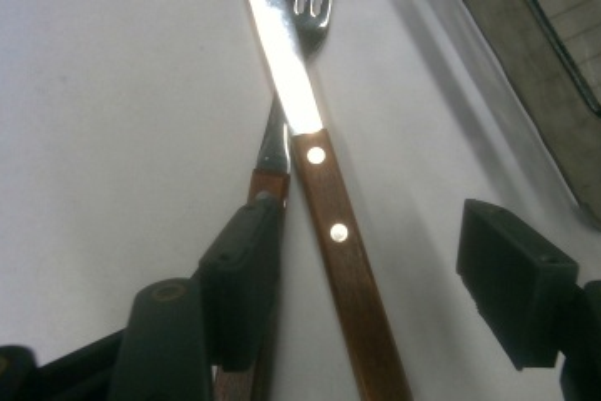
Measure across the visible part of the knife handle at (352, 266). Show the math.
Actual size: about 1.4 cm
Edges: (328, 274), (368, 262)
Size in the image = sqrt((368 - 328)^2 + (274 - 262)^2) = 42 px
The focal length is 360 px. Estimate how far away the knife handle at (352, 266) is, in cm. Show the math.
Distance = focal length * actual size / size in the image = 360 * 1.4 / 42 = 12.0 cm
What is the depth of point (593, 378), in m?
0.058
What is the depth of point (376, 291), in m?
0.120
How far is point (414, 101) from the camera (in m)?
0.137
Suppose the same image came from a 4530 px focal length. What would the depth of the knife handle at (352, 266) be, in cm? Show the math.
Distance = focal length * actual size / size in the image = 4530 * 1.4 / 42 = 151.0 cm
